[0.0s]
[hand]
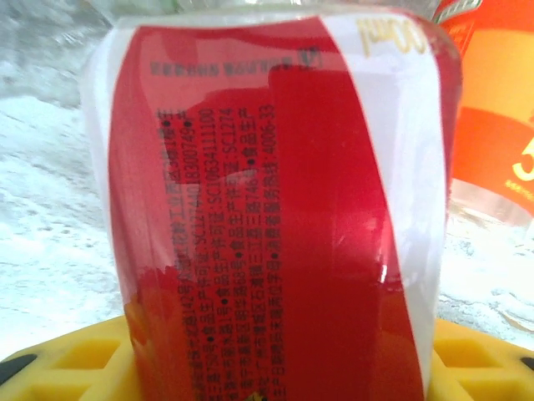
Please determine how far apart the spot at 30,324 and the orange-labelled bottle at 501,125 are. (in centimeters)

21.1

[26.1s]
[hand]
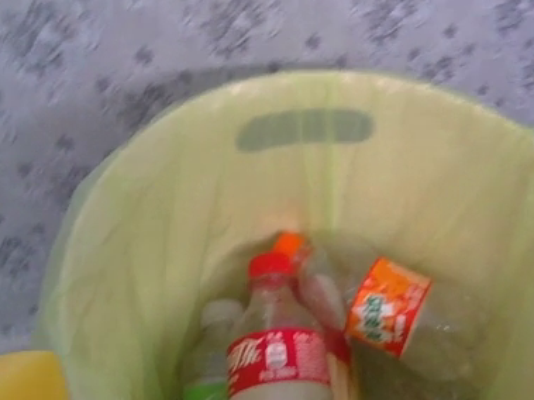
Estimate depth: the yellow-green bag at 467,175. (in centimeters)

33.5

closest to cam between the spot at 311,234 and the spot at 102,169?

spot at 102,169

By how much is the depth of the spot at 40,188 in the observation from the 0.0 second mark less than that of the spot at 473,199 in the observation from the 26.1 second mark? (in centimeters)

18.8

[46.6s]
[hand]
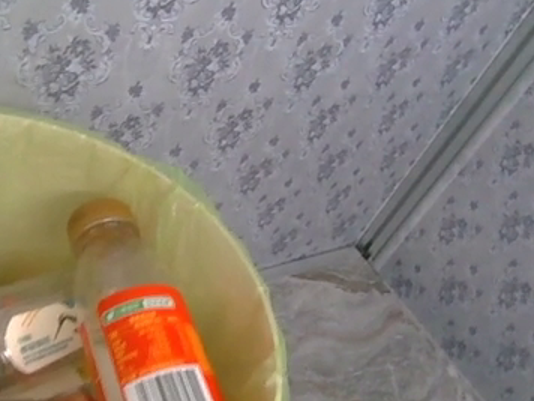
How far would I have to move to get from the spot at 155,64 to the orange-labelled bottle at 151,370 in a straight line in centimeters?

24.7

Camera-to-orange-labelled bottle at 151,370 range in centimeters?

25.9

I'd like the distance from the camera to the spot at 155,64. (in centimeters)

43.2

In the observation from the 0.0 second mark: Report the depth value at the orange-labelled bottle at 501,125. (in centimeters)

10.1

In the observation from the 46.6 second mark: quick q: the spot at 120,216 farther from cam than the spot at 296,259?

No

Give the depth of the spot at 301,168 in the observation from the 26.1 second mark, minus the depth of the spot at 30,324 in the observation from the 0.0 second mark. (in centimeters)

21.5

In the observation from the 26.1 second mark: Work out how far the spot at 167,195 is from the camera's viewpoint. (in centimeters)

31.2

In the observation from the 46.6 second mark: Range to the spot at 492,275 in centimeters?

79.7

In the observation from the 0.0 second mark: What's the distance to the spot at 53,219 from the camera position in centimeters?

15.2

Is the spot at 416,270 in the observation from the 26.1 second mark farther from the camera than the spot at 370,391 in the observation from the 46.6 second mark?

No

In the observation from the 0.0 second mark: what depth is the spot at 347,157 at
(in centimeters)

5.2

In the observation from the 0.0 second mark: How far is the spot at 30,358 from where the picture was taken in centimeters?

6.3

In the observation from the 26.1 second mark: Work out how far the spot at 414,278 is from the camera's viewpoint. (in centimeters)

36.8

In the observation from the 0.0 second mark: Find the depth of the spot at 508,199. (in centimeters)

10.1

